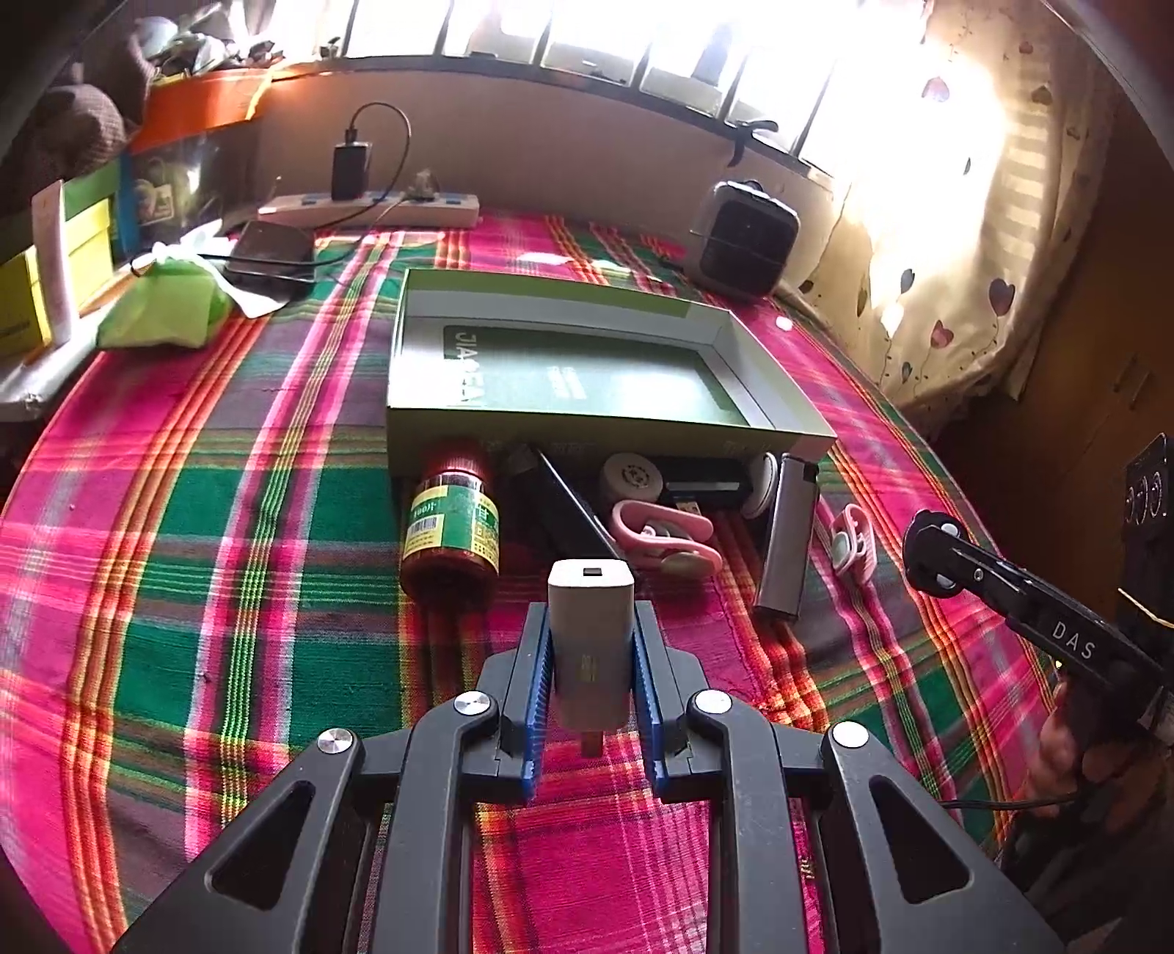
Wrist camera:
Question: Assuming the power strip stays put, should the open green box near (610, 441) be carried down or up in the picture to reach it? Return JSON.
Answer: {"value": "up"}

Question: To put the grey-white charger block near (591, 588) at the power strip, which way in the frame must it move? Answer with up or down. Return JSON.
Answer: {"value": "up"}

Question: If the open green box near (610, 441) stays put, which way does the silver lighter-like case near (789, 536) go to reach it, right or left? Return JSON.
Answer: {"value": "left"}

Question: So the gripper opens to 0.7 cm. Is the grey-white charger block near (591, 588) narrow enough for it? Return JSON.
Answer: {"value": false}

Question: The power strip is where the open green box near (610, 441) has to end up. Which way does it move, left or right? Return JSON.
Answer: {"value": "left"}

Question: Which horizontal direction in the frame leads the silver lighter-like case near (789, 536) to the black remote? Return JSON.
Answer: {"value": "left"}

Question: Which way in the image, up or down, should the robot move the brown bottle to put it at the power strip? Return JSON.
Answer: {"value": "up"}

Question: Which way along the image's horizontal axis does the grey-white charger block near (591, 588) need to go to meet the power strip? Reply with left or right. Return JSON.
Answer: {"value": "left"}

